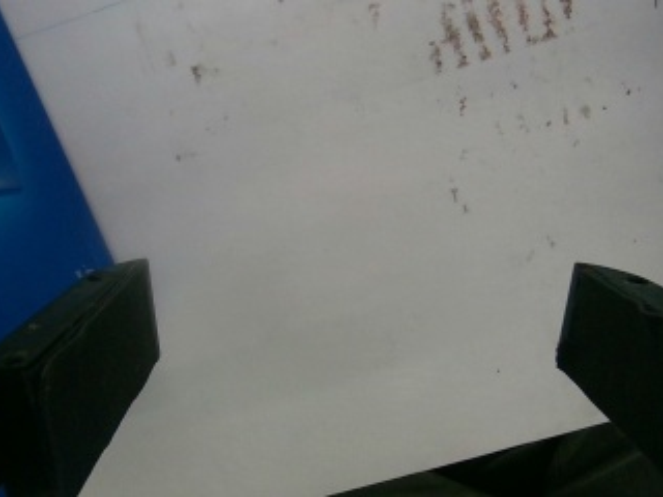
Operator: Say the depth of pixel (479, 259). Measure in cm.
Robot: 24.9 cm
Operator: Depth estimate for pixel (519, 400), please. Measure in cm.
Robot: 27.1 cm
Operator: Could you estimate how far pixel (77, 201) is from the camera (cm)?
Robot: 22.0 cm
